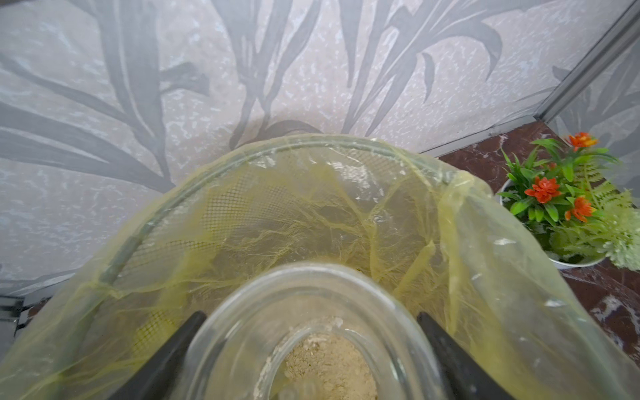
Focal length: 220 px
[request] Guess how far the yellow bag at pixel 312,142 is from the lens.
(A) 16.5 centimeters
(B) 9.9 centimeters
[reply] A
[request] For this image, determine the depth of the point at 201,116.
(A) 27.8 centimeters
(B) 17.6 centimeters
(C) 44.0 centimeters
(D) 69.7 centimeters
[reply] A
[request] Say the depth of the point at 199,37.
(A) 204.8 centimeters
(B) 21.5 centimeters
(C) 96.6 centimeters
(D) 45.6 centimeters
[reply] B
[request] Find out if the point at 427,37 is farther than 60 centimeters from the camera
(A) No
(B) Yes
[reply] A
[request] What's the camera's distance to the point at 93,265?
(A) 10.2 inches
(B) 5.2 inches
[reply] B
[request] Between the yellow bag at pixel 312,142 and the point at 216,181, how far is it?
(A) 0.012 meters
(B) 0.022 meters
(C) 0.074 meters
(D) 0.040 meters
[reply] C
